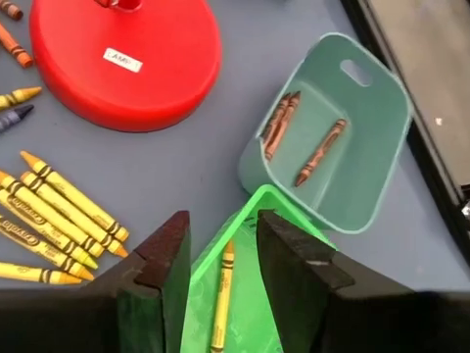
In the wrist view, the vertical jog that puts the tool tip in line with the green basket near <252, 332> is 0.14 meters down.
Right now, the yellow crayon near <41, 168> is 0.16 meters from the gripper tips.
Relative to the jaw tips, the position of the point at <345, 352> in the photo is lower.
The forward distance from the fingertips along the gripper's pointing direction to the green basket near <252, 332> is 0.09 meters.
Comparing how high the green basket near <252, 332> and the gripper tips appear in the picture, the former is lower.
